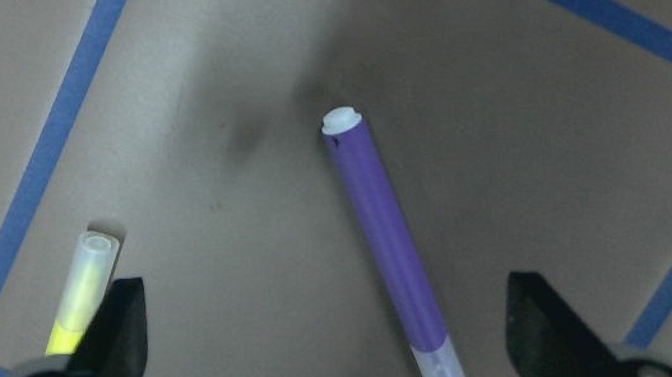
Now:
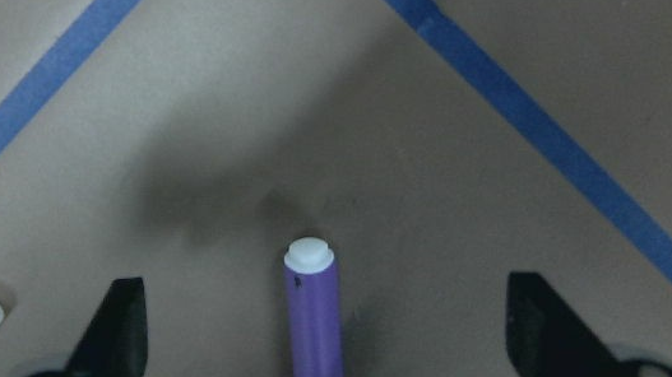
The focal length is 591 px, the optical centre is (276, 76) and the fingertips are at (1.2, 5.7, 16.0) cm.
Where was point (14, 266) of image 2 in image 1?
[116, 203]
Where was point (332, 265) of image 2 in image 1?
[361, 123]
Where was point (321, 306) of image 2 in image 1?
[363, 156]
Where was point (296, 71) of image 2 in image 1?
out of view
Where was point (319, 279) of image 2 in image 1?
[355, 137]
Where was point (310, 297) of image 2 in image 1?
[350, 152]
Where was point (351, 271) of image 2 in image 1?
[381, 127]
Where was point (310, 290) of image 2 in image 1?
[348, 146]
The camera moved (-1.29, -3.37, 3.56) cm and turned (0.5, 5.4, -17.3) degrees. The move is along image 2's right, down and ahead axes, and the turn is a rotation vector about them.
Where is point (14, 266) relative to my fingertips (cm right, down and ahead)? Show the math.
Same point in image 1: (116, 203)
Lens distortion: small
With the camera's turn undone = (116, 203) rotated by (-0.5, -5.4, 17.3) degrees = (22, 149)
Parallax in y = 149 − 266 = -117 px
Pixels from centre = 149 − 76 = 73 px
Depth = (focal length × move down − pixels from centre × move ahead) / parallax = (591 × (-3.37) − 73 × 3.56) / (-117) = (-1991.67 − 259.88) / (-117) = -2251.55 / (-117) = 19.2 cm
Right of the camera = (x − centre x) × depth / focal length = (14 − 276) × 19.2 / 591 = -8.5 cm
Down from the camera = (y − centre y) × depth / focal length = (266 − 76) × 19.2 / 591 = 6.2 cm
From the fingertips = (right, down, depth) − fingertips = (-8.5, 6.2, 19.2) − (1.2, 5.7, 16.0) = (-9.7, 0.5, 3.2) cm
Is that point where the fingertips would close? no
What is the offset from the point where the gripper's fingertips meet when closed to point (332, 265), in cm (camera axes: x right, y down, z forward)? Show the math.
Same point in image 1: (361, 123)
Lens distortion: small
With the camera's turn undone = (361, 123) rotated by (-0.5, -5.4, 17.3) degrees = (287, 142)
Parallax in y = 142 − 265 = -123 px
Pixels from centre = 142 − 76 = 66 px
Depth = (focal length × move down − pixels from centre × move ahead) / parallax = (591 × (-3.37) − 66 × 3.56) / (-123) = (-1991.67 − 234.96) / (-123) = -2226.63 / (-123) = 18.1 cm
Right of the camera = (x − centre x) × depth / focal length = (332 − 276) × 18.1 / 591 = 1.7 cm
Down from the camera = (y − centre y) × depth / focal length = (265 − 76) × 18.1 / 591 = 5.8 cm
From the fingertips = (right, down, depth) − fingertips = (1.7, 5.8, 18.1) − (1.2, 5.7, 16.0) = (0.5, 0.1, 2.1) cm
Is that point where the fingertips would close? no
